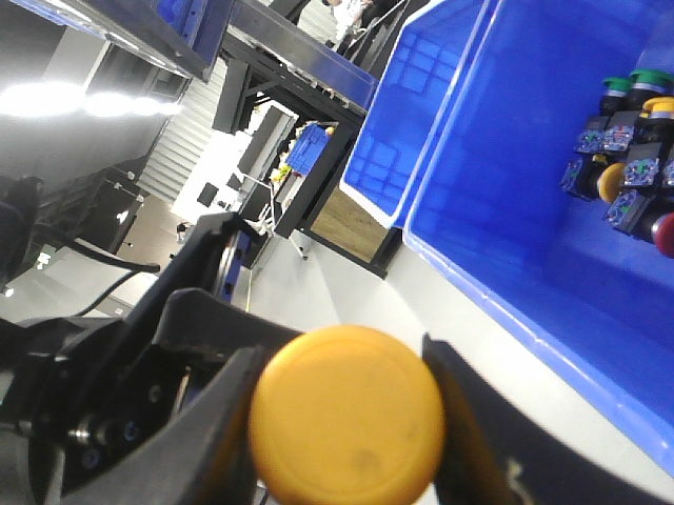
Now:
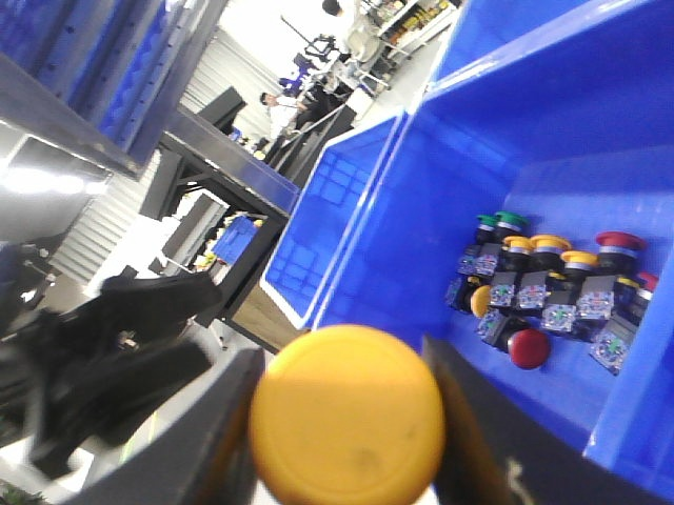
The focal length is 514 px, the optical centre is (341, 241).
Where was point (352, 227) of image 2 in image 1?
[446, 108]
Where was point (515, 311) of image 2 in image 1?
[660, 190]
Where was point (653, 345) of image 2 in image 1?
out of view
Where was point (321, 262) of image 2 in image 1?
[403, 160]
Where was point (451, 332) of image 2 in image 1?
[568, 224]
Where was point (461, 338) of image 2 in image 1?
[582, 228]
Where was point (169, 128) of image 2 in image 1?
[232, 21]
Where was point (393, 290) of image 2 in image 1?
[497, 178]
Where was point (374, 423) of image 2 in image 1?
moved
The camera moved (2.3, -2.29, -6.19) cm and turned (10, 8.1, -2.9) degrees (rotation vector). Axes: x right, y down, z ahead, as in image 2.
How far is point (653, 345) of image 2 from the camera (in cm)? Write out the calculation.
Same point in image 1: out of view, so can't triangulate
Estimated depth ≈ 21.4 cm
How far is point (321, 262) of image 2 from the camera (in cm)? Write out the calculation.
Same point in image 1: (403, 160)
Lens distortion: small
Corrected for the turn = (403, 160) rotated by (-10, -8.1, 2.9) degrees = (331, 252)
Shift in x = 331 − 321 = 10 px
Pixels from centre = 331 − 341 = -10 px
Depth = (focal length × move right − pixels from centre × move ahead) / shift = (514 × 2.3 − (-10) × (-6.19)) / 10 = (1182.2 − 61.9) / 10 = 1120.3 / 10 = 112.0 cm
